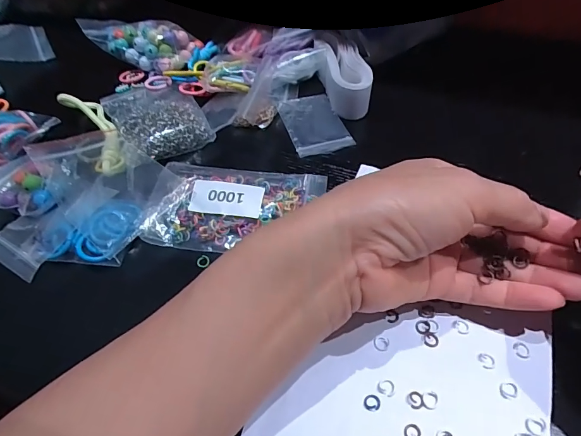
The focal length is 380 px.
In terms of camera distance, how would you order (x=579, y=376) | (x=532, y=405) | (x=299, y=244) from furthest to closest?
(x=579, y=376)
(x=532, y=405)
(x=299, y=244)

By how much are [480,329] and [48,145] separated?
30.2 centimetres

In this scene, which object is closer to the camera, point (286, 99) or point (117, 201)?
point (117, 201)

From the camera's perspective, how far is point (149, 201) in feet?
0.86

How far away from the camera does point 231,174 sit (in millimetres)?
292

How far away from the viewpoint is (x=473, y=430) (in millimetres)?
185

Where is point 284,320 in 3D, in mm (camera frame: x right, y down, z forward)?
(-2, 42, 156)

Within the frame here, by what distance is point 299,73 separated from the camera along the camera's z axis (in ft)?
1.16

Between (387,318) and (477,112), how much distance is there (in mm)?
226

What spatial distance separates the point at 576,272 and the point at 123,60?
0.40m

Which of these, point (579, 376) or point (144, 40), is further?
point (144, 40)

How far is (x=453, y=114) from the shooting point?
34.5 centimetres

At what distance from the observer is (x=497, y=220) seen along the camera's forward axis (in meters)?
0.17

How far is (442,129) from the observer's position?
0.34 metres

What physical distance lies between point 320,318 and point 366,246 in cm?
3.7

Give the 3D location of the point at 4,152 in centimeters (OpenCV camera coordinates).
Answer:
(-22.2, -5.1, 30.0)

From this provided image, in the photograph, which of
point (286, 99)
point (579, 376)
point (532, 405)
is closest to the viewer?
point (532, 405)

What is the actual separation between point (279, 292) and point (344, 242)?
3.4 centimetres

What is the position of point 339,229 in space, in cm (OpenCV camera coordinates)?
(2.0, 0.5, 15.5)

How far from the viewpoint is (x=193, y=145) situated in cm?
31.5

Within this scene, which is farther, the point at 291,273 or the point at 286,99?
the point at 286,99

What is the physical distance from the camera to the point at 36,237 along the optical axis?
0.26 meters

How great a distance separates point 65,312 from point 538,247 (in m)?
0.37
